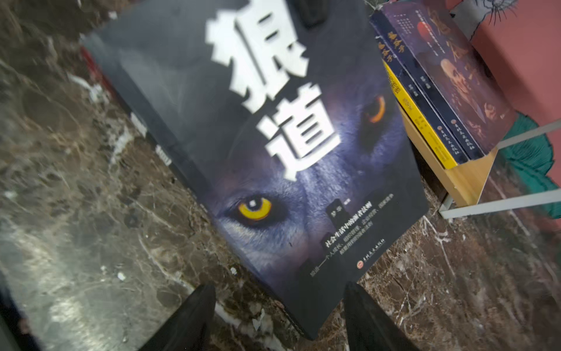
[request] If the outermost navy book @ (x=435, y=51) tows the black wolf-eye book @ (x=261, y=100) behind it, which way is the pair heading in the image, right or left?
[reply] Right
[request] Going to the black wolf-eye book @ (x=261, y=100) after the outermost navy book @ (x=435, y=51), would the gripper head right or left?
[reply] Left
